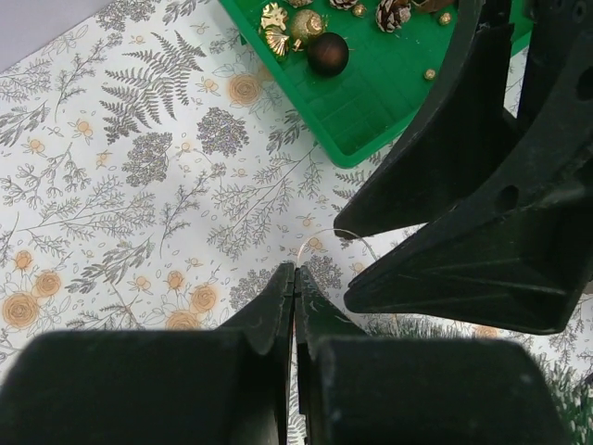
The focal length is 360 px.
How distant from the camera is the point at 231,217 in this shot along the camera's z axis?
42.1 cm

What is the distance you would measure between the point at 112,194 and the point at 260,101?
0.673ft

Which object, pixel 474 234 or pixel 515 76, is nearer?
pixel 474 234

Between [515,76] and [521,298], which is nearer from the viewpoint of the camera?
[521,298]

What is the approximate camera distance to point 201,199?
42.1 centimetres

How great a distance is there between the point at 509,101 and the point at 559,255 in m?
0.409

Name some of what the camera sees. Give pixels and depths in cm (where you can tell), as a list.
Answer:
- thin wire [333, 230]
- dark ball [329, 55]: 39.7 cm
- tray [371, 103]: 43.6 cm

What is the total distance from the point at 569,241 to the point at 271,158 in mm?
348

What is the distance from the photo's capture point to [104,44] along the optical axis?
429 mm

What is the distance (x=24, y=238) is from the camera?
40.9 centimetres

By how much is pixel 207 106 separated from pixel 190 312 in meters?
0.243

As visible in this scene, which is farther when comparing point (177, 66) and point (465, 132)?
point (177, 66)

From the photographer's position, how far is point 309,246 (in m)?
0.423

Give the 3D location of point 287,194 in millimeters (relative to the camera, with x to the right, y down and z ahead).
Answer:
(-12, -37, 427)

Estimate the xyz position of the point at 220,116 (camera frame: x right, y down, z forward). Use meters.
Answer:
(-0.093, -0.130, 0.429)

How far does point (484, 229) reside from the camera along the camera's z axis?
0.109 m

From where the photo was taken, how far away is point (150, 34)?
43.2cm

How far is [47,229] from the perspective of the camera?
41.1 cm
